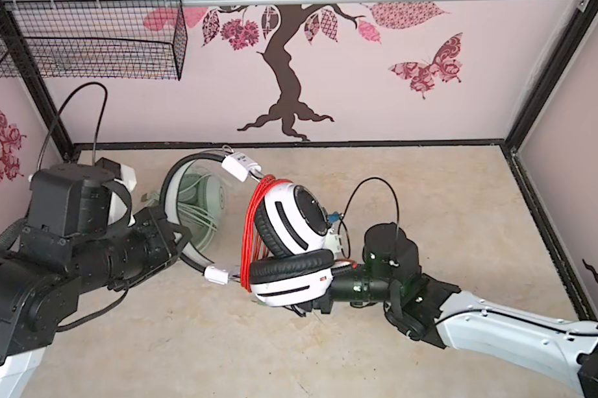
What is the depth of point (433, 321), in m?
0.607
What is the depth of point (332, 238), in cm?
70.5
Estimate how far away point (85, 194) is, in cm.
42.0
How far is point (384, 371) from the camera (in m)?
0.873
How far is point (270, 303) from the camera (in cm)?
52.9
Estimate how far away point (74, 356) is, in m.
0.893
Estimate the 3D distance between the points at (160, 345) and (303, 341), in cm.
27.4
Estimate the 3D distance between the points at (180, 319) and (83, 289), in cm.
51.6
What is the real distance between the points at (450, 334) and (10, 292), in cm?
49.8
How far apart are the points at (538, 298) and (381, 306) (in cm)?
32.9
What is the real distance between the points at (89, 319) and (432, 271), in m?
0.735
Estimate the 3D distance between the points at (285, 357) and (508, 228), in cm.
59.3
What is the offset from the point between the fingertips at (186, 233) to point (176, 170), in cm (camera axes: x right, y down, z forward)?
-0.3, -8.2, -4.5
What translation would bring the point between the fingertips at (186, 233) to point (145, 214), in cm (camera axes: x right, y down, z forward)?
-2.6, -3.0, -10.2
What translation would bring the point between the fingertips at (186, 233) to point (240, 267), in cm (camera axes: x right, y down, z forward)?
7.7, 3.0, -8.4
